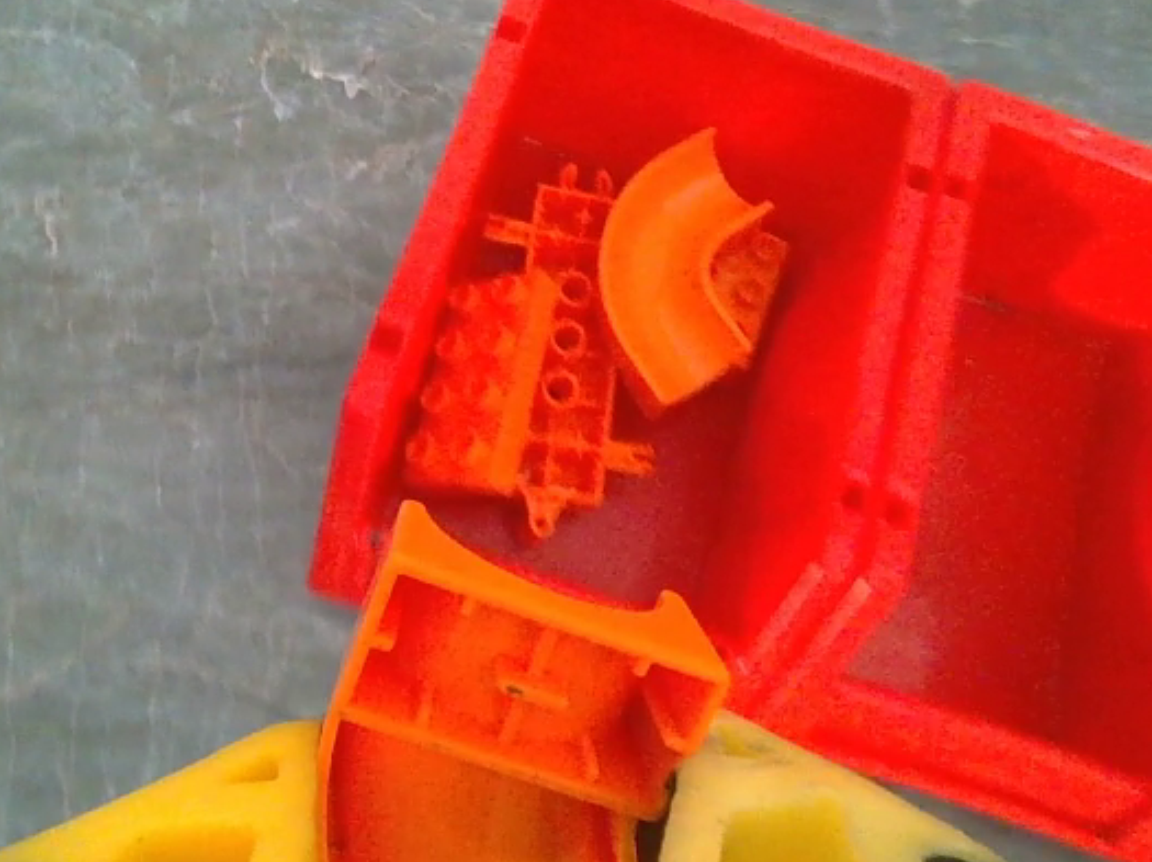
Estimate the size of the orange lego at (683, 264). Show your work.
Physical span ≈ 6.3 cm
Edges: (636, 177), (739, 368)
Apparent span = √((739 − 636)² + (368 − 177)²) = 217 px
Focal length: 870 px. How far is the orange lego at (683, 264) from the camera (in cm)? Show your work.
Distance = focal length × physical span ÷ apparent span = 870 × 6.3 ÷ 217 = 25.3 cm
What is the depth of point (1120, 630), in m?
0.257
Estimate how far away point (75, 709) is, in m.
0.239
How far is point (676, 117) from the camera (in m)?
0.257
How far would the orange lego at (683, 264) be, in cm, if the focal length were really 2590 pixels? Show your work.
Distance = focal length × physical span ÷ apparent span = 2590 × 6.3 ÷ 217 = 75.2 cm
